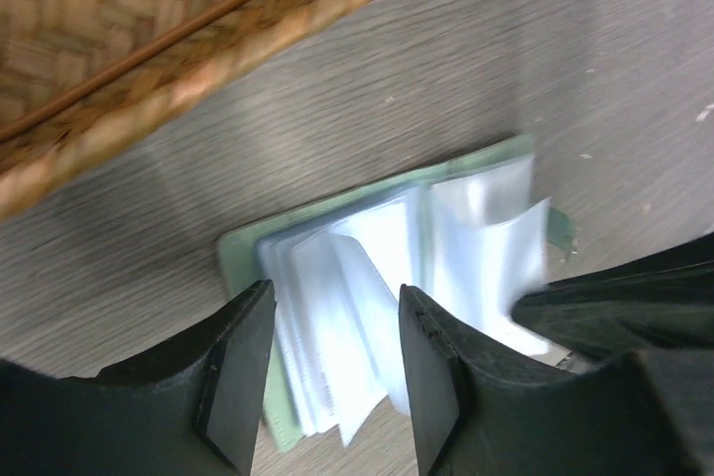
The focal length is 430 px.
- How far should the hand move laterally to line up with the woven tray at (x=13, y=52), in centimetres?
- 7.1cm to the left.
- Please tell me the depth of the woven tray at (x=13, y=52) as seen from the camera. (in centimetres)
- 9.6cm.
